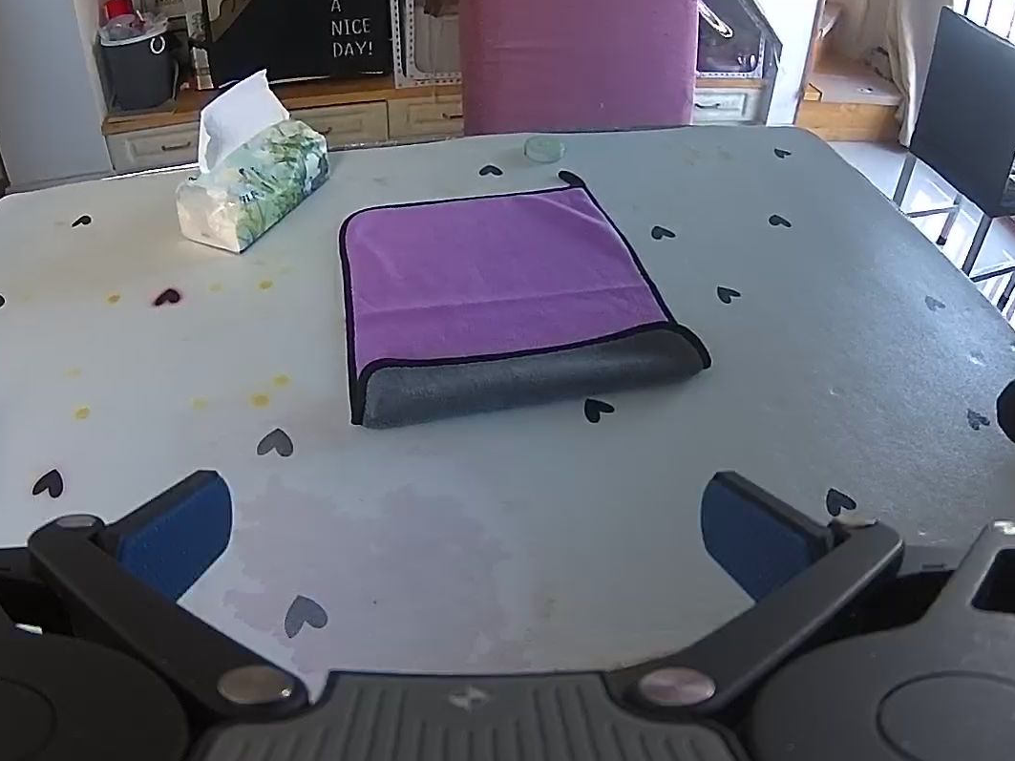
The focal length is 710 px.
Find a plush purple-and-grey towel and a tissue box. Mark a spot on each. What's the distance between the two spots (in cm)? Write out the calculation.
Plush purple-and-grey towel: at (475, 302), depth ~ 66.5 cm
Tissue box: at (242, 199), depth ~ 70.3 cm
Gap across the image ~ 26.2 cm
Depth gap = 70.3 - 66.5 = 3.8 cm
Distance = sqrt(gap across the image**2 + depth gap**2) = sqrt(26.2**2 + 3.8**2) = 26.5 cm
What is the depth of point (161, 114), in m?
2.234
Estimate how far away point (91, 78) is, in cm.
206.3
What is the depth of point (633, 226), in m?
0.778
